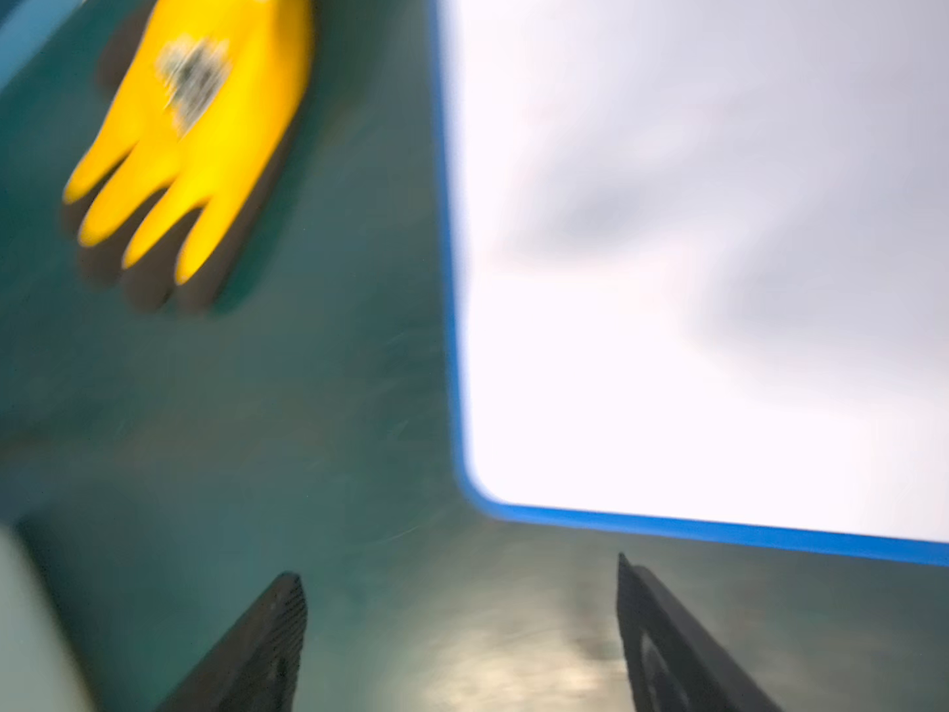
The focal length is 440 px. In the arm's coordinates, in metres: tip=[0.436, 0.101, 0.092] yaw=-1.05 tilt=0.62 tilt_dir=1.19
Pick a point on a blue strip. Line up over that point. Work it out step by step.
Blue strip: pixel (802, 540)
Going straight down, the gripper lands at: (537, 496)
Offset right in the image ≈ 0.084 m
Offset up in the image ≈ -0.003 m
Image right, in the arm's axes = (cos(yaw), sin(yaw)) = (cos(-1.05), sin(-1.05)) = (0.498, -0.867)
Image up, in the arm's axes = (-sin(yaw), cos(yaw)) = (0.867, 0.498)
Move = offset right · image right + offset up · image up = 0.084 · (0.498, -0.867) + (-0.003) · (0.867, 0.498) = (0.039, -0.074) m
Goal = tip + move = (0.436, 0.101) + (0.039, -0.074) = (0.475, 0.027) m
Length of the move = √(0.039² + (-0.074)²) = 0.084 m
Lined up already (within 0.02 m)? 0.084 ≥ 0.02, so no
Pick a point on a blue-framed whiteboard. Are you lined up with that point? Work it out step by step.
Blue-framed whiteboard: pixel (763, 181)
Going straight down, the gripper lands at: (537, 496)
Offset right in the image ≈ 0.073 m
Offset up in the image ≈ 0.102 m
Image right, in the arm's axes = (cos(yaw), sin(yaw)) = (cos(-1.05), sin(-1.05)) = (0.498, -0.867)
Image up, in the arm's axes = (-sin(yaw), cos(yaw)) = (0.867, 0.498)
Move = offset right · image right + offset up · image up = 0.073 · (0.498, -0.867) + 0.102 · (0.867, 0.498) = (0.125, -0.012) m
Goal = tip + move = (0.436, 0.101) + (0.125, -0.012) = (0.561, 0.089) m
Length of the move = √(0.125² + (-0.012)²) = 0.126 m
Lined up (within 0.02 m)? 0.126 ≥ 0.02, so no
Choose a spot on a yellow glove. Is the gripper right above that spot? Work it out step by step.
Yellow glove: pixel (171, 181)
Going straight down, the gripper lands at: (537, 496)
Offset right in the image ≈ -0.172 m
Offset up in the image ≈ 0.128 m
Image right, in the arm's axes = (cos(yaw), sin(yaw)) = (cos(-1.05), sin(-1.05)) = (0.498, -0.867)
Image up, in the arm's axes = (-sin(yaw), cos(yaw)) = (0.867, 0.498)
Move = offset right · image right + offset up · image up = -0.172 · (0.498, -0.867) + 0.128 · (0.867, 0.498) = (0.025, 0.213) m
Goal = tip + move = (0.436, 0.101) + (0.025, 0.213) = (0.461, 0.314) m
Length of the move = √(0.025² + 0.213²) = 0.214 m
Lined up (within 0.02 m)? 0.214 ≥ 0.02, so no
